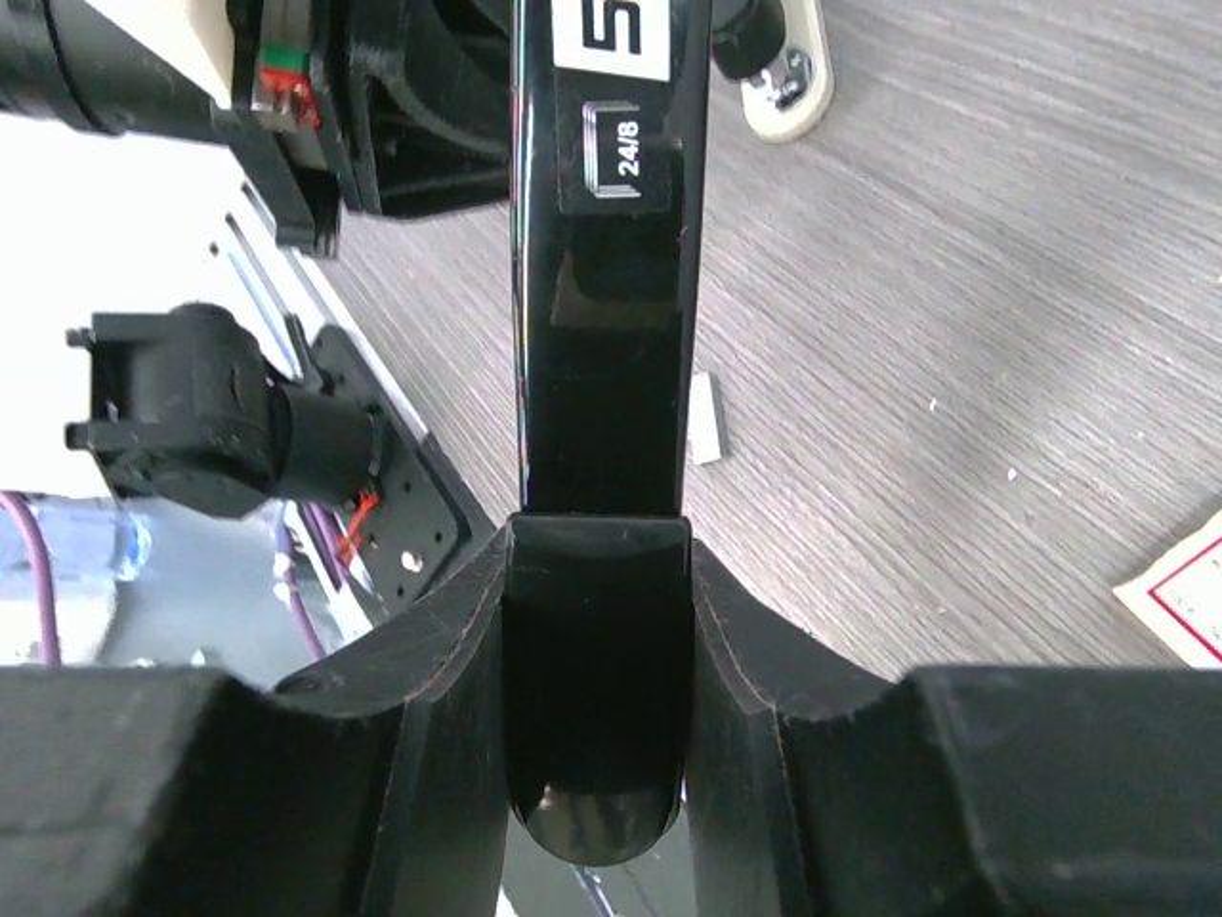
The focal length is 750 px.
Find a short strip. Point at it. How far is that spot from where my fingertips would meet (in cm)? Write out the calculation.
Where the fingertips would meet: pixel (599, 548), depth ≈ 14.9 cm
Short strip: pixel (707, 419), depth ≈ 30.8 cm
Forward = object depth − fingertip depth = 30.8 − 14.9 = 15.9 cm
Right of the fingertips ≈ 4.1 cm
Down from the fingertips ≈ -3.4 cm
Straight-line distance = √(forward² + right² + down²) = √(15.9² + 4.1² + (-3.4)²) = 16.8 cm
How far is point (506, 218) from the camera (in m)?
0.404
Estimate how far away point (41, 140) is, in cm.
51.7
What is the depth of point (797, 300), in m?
0.294
